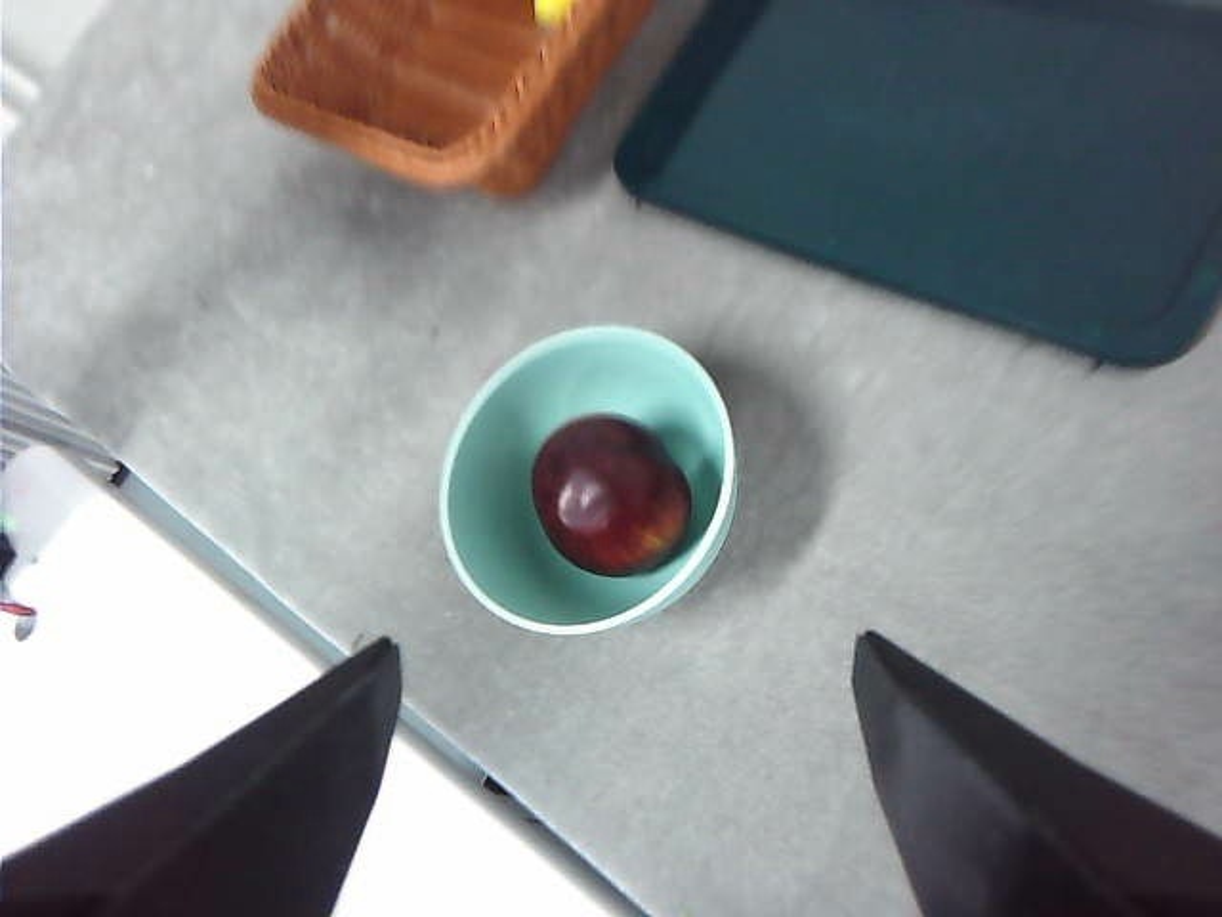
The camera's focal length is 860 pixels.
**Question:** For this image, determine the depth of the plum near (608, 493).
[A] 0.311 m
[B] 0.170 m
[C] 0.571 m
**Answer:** A

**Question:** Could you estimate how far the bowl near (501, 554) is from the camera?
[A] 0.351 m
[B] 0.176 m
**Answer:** A

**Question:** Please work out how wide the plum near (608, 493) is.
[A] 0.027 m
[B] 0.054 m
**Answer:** B

